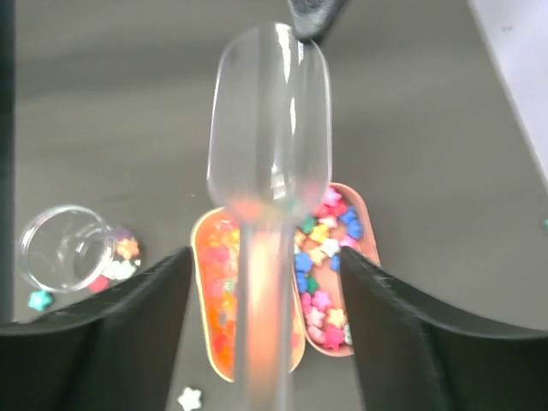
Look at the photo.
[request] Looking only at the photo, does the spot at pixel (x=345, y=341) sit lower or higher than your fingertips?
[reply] lower
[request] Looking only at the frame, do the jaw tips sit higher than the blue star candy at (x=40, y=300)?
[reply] yes
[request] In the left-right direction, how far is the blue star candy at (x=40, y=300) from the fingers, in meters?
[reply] left: 0.27 meters
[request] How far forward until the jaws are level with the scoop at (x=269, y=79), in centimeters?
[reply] about 7 centimeters
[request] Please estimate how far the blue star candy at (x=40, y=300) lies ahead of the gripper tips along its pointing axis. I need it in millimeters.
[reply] about 88 millimeters
